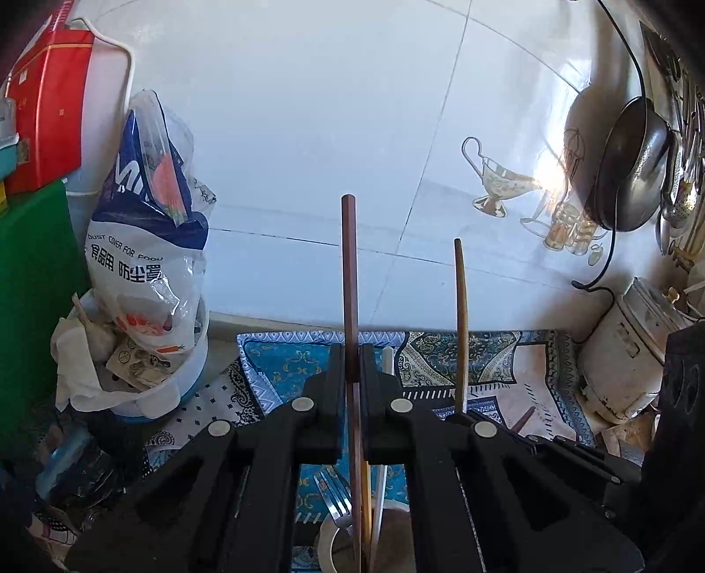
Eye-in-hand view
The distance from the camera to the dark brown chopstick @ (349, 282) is 129 mm.
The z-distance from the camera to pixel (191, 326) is 223 mm.
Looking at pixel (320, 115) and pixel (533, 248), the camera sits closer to pixel (320, 115).
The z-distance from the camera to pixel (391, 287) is 348 mm.
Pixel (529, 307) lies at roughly 403 mm from the camera.
